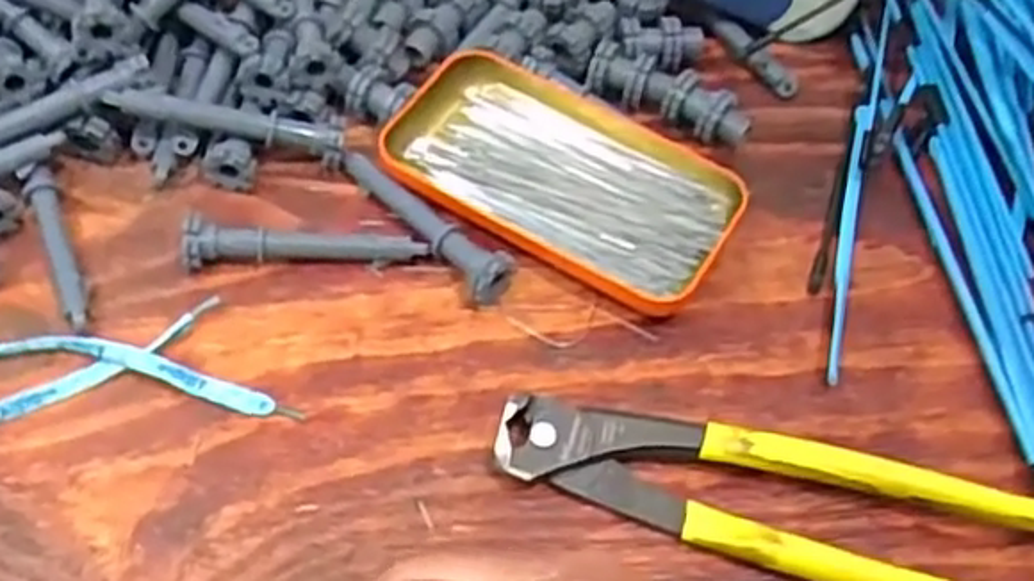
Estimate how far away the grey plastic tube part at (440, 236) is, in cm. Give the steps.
Endpoints: (342, 167), (509, 283)
Real size ≈ 8.2 cm
Size in the image = sqrt((509 - 342)^2 + (283 - 167)^2) = 203 px
Focal length ≈ 1070 px
Distance = focal length * real size / size in the image = 1070 * 8.2 / 203 = 43.2 cm
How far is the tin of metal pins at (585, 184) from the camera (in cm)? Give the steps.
Endpoints: (409, 98), (715, 260)
Real size ≈ 14.6 cm
Size in the image = sqrt((715 - 409)^2 + (260 - 98)^2) = 346 px
Distance = focal length * real size / size in the image = 1070 * 14.6 / 346 = 45.2 cm
